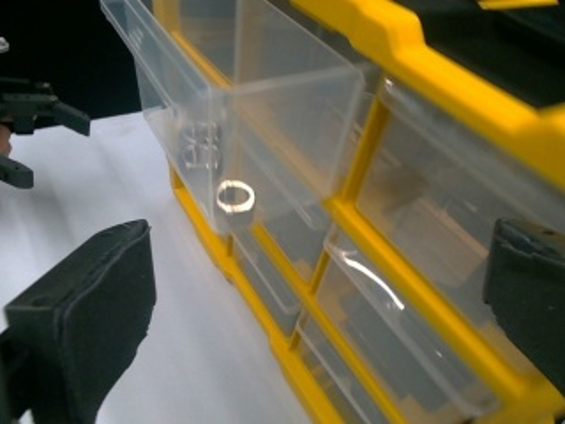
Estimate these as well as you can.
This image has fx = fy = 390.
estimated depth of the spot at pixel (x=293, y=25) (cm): 19.9
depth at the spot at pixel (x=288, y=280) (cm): 29.9
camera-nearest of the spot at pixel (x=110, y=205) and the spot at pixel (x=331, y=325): spot at pixel (x=331, y=325)
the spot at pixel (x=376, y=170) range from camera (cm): 19.2
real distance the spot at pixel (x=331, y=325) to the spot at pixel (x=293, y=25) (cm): 19.3
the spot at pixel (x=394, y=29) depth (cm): 14.8
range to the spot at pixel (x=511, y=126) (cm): 12.2
